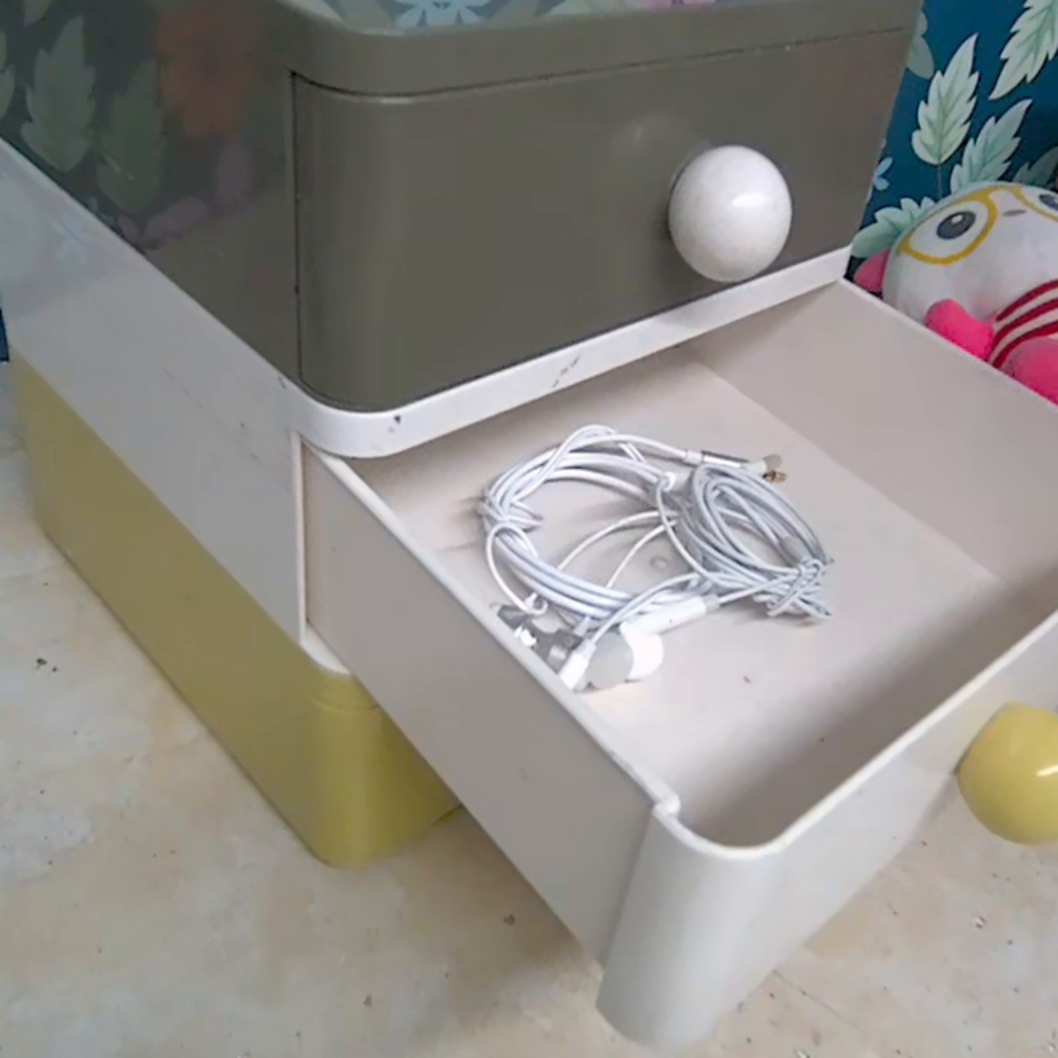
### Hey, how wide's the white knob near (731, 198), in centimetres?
2.8 cm

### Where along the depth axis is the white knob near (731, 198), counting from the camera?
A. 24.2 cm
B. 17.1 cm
A

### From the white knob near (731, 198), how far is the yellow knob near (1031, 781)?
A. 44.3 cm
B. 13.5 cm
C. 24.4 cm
B

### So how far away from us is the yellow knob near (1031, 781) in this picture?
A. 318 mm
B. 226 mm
B

